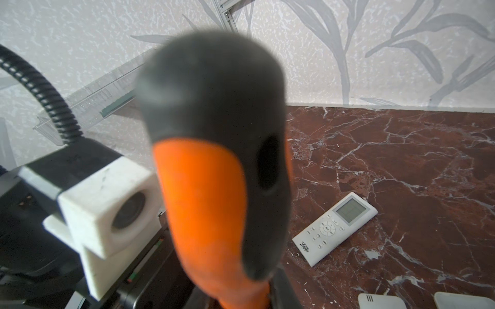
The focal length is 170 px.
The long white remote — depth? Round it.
13 in.

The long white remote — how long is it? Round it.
6 in.

